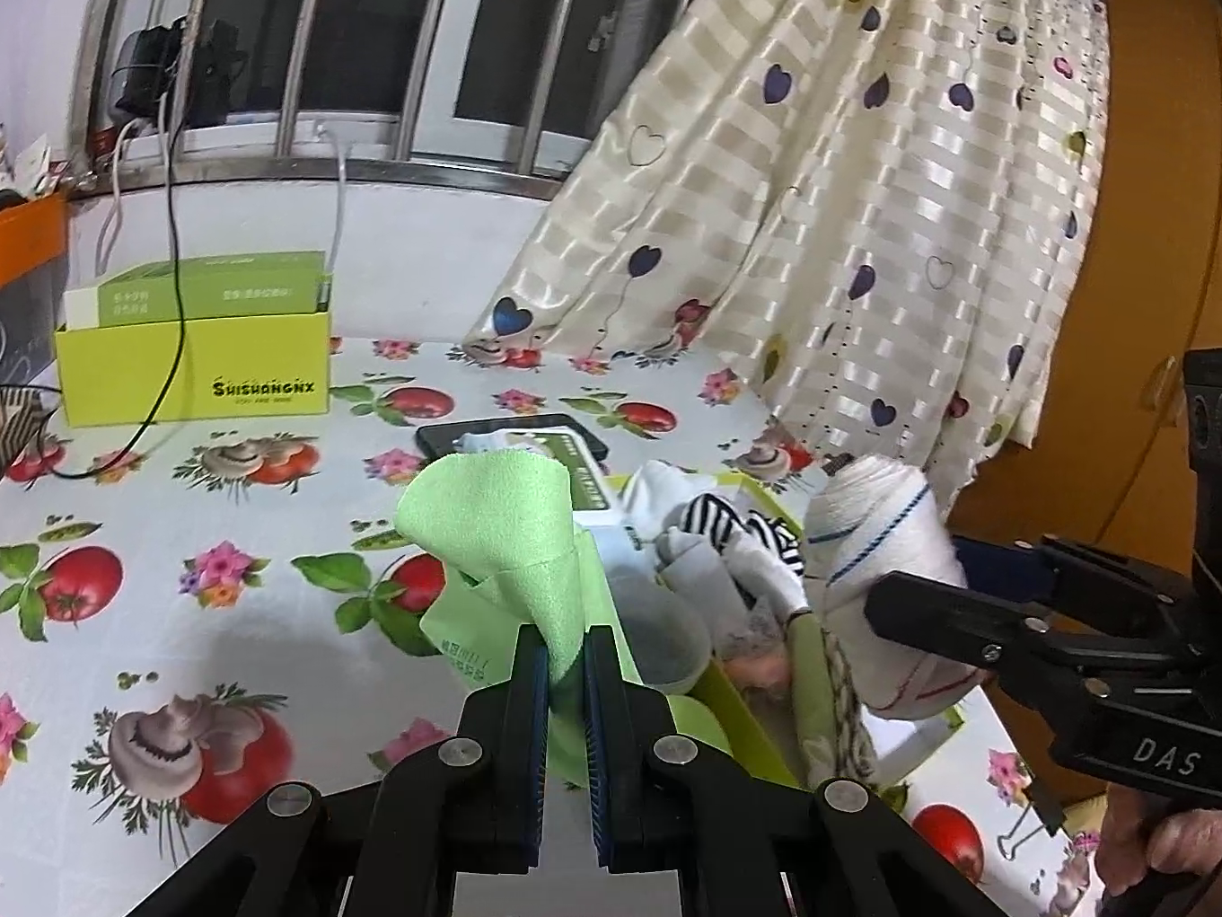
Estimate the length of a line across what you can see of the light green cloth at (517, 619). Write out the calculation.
Actual span: about 4.6 cm
Edges: (436, 645), (608, 590)
Span in the image = sqrt((608 - 436)^2 + (645 - 590)^2) = 181 px
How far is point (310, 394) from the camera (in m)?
0.450
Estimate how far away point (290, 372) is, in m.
0.430
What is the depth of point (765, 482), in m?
0.517
